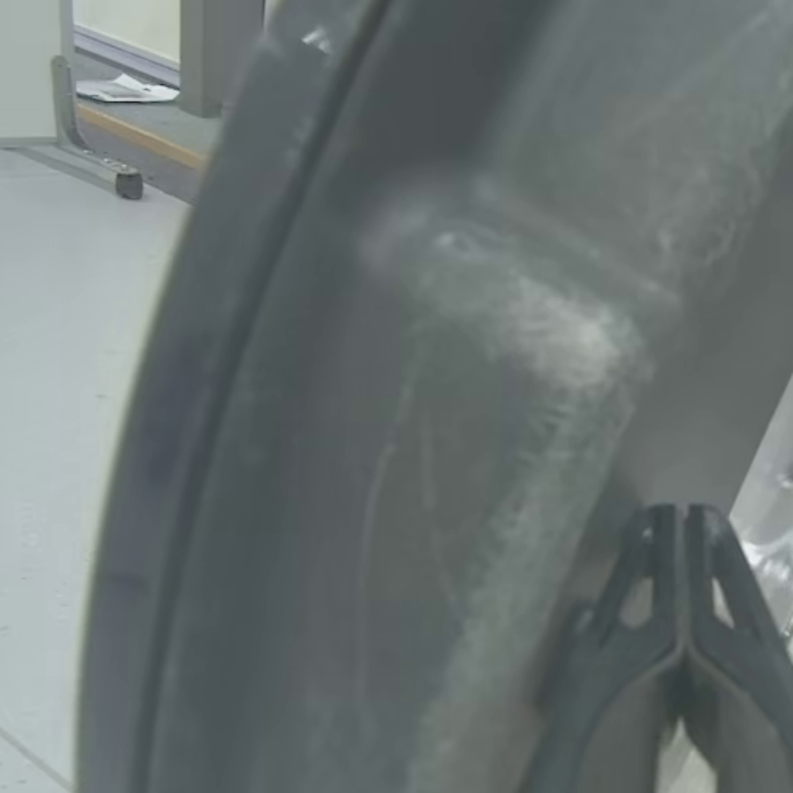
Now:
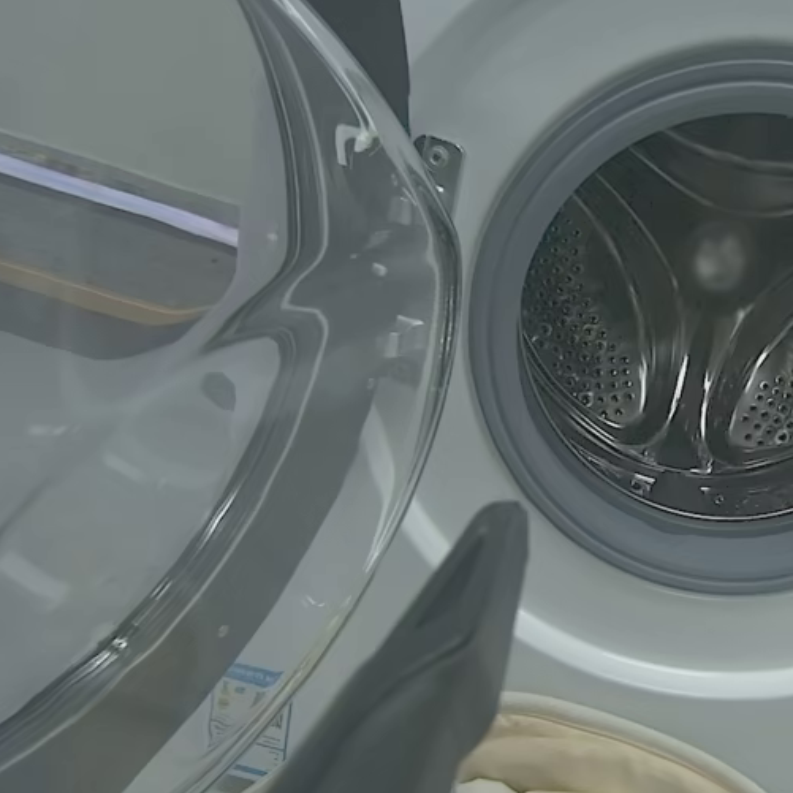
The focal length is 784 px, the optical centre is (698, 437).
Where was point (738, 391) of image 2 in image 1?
out of view
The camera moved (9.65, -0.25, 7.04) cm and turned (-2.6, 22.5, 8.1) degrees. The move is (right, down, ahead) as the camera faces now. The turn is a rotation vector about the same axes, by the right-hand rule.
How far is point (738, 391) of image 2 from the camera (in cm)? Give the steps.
In image 1: out of view, so can't triangulate
Estimated depth ≈ 83.4 cm
